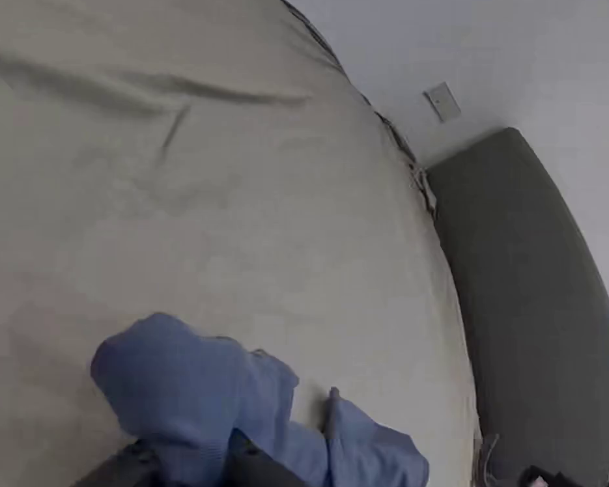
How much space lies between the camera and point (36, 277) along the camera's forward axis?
0.161m

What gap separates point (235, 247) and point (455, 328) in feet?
3.004

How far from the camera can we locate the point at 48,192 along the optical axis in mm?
186

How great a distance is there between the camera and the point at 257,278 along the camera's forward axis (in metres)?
0.335

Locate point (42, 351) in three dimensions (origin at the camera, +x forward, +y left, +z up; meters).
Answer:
(0.148, 0.130, -0.055)

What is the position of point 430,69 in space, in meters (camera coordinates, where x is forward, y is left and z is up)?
(1.296, -0.511, 0.651)

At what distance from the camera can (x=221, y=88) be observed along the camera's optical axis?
427 mm

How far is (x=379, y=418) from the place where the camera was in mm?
449

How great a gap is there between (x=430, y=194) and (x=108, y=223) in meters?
1.441

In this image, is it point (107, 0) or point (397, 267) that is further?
point (397, 267)

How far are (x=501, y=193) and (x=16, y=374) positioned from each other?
1525 mm

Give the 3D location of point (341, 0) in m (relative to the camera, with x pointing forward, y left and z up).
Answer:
(1.093, -0.173, 0.805)

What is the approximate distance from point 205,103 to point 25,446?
14.38 inches

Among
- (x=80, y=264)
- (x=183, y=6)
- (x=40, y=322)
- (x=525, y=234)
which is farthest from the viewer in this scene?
(x=525, y=234)

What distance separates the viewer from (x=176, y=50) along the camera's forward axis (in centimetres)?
38.0

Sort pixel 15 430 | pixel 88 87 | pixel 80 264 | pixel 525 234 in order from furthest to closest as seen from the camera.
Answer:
pixel 525 234
pixel 88 87
pixel 80 264
pixel 15 430

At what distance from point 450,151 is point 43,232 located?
66.30 inches

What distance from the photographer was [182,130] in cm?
32.6

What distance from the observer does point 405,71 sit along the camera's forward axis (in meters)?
1.303

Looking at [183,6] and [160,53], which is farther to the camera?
[183,6]

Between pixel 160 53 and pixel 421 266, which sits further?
pixel 421 266

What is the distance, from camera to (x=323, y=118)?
72.7 cm

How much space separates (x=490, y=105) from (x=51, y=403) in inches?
66.84
